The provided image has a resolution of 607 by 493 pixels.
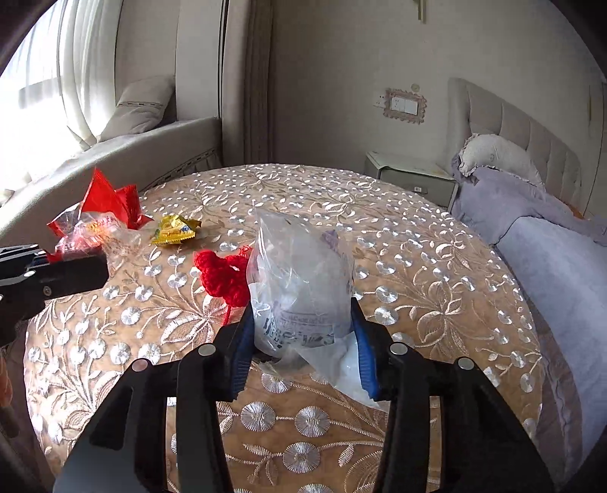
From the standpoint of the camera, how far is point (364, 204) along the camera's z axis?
1.384ft

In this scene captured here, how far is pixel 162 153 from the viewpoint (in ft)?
1.84

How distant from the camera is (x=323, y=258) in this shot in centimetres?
9.5

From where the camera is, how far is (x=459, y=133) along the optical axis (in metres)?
1.02

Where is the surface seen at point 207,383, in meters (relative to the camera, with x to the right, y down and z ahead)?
(-0.031, 0.043, 0.062)

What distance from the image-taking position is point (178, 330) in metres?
0.19

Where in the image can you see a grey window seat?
[114,160]

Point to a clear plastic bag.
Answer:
[299, 281]

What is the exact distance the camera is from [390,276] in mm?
262

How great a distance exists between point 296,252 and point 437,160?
1.59 metres

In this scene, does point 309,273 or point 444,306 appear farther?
point 444,306

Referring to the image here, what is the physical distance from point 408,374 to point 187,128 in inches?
35.07

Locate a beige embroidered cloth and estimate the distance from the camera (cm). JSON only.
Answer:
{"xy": [418, 266], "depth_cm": 27.9}

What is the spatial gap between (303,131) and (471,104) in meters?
1.10

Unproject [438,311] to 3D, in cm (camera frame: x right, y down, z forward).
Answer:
(14.7, 6.7, 21.7)

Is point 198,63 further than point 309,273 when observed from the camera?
Yes

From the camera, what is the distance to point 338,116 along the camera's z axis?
4.006ft

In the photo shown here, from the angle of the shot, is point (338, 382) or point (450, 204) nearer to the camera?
point (338, 382)

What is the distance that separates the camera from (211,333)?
191mm

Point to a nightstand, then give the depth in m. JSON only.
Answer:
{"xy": [410, 176], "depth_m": 1.044}

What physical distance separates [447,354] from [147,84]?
1.43 meters

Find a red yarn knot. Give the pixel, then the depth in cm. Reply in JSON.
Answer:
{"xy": [222, 275], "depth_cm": 19.5}
